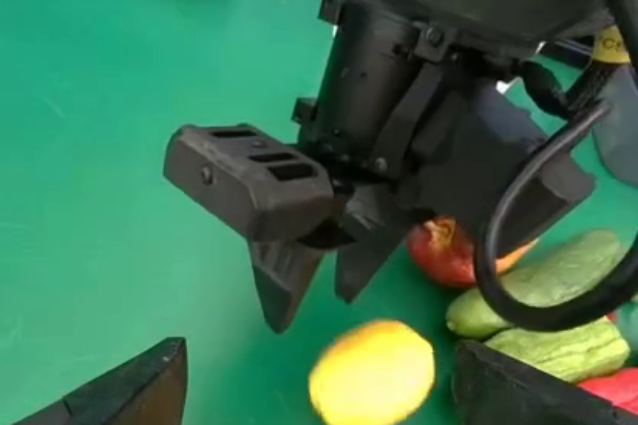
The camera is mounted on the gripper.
Looking through the wrist camera, the vertical separation between the gripper's forward line and the yellow lemon at (371,380) is 69mm down.
The horizontal offset in the image from the tool tip to the yellow lemon at (371,380) is 34mm right.
The lateral correction needed for the green cucumber at (576,354) is to the right.
The approach-axis offset between the TCP and the yellow lemon at (371,380) is 106mm.
The forward offset of the green cucumber at (576,354) from the gripper's fingertips along the gripper's pointing direction is 145mm.
